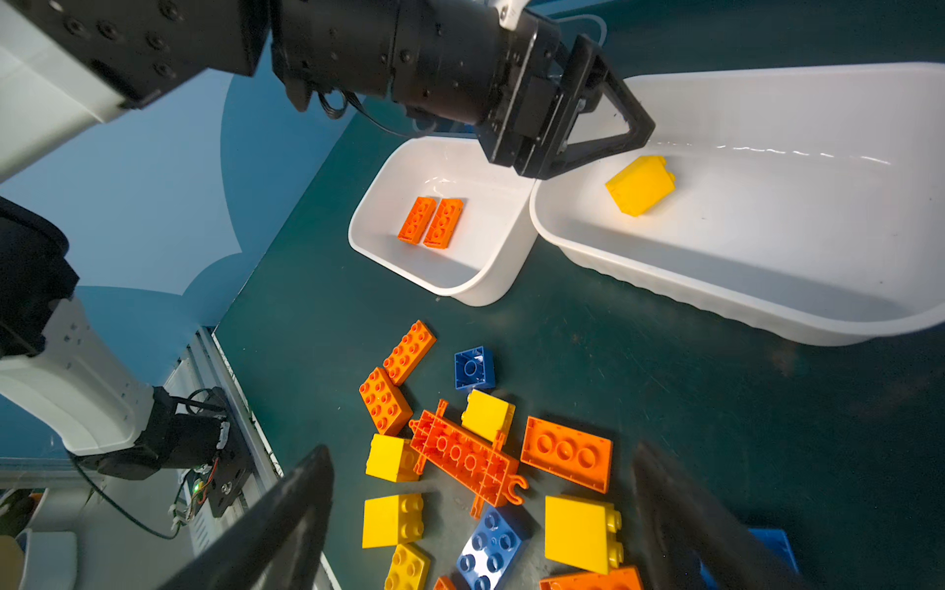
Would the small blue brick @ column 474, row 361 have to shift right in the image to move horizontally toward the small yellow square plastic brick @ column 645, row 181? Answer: Yes
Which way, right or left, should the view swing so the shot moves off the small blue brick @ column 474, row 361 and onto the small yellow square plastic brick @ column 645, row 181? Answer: Right
